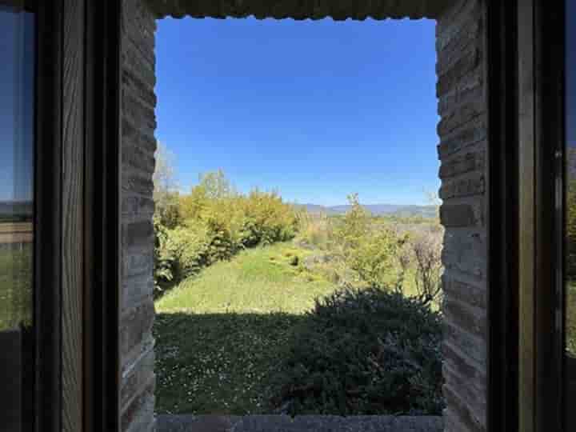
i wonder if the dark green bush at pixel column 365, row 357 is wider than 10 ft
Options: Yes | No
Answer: No
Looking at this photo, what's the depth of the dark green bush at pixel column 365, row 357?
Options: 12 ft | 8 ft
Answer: 12 ft
